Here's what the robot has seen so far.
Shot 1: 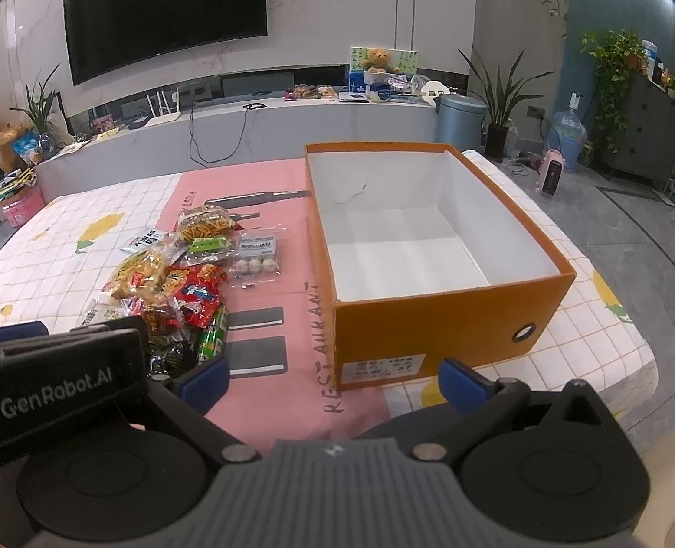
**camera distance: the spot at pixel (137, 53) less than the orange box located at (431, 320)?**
no

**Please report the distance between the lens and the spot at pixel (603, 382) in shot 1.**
25.7 centimetres

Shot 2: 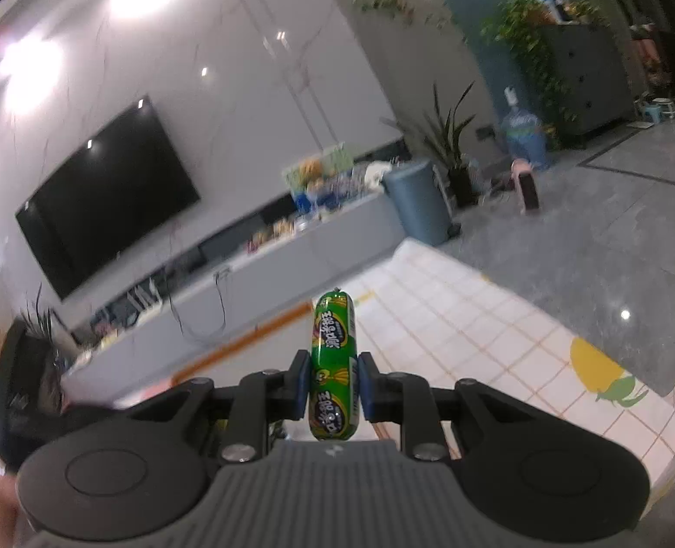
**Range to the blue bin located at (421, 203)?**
140.5 centimetres

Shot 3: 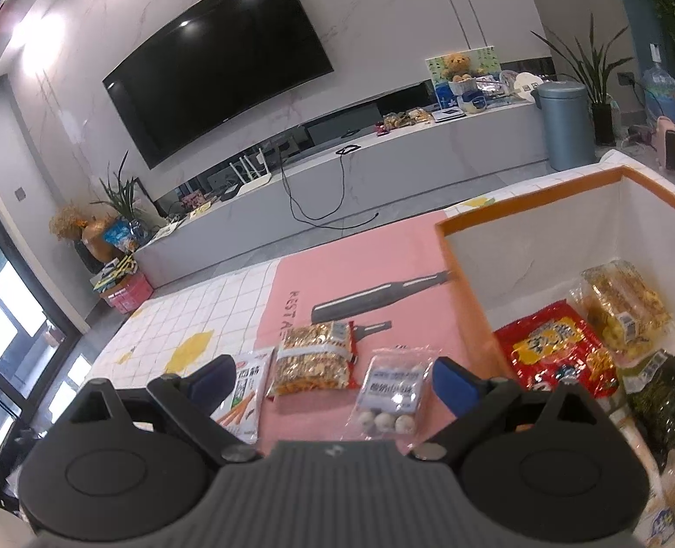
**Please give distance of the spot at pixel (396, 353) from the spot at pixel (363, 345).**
4.3 centimetres

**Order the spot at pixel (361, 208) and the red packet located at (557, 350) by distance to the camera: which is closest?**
the red packet located at (557, 350)

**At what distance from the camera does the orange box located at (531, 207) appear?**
22.6 centimetres

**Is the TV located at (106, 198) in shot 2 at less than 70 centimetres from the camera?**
no

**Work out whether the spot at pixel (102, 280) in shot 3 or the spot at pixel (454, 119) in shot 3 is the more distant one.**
the spot at pixel (102, 280) in shot 3

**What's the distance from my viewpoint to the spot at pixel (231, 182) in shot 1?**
57.3 centimetres

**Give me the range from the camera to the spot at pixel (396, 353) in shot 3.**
29.0 centimetres

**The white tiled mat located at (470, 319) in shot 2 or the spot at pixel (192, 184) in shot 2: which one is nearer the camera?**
the white tiled mat located at (470, 319) in shot 2

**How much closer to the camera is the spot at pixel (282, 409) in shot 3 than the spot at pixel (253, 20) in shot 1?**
89.3 centimetres

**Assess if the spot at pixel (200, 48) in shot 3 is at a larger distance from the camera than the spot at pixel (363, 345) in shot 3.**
yes

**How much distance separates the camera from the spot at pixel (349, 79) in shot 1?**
154.7 centimetres

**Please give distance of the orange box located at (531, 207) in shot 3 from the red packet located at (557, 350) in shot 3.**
11.5 centimetres

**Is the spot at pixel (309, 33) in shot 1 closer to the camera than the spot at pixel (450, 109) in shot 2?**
yes

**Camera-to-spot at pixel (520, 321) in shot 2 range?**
34.8 centimetres

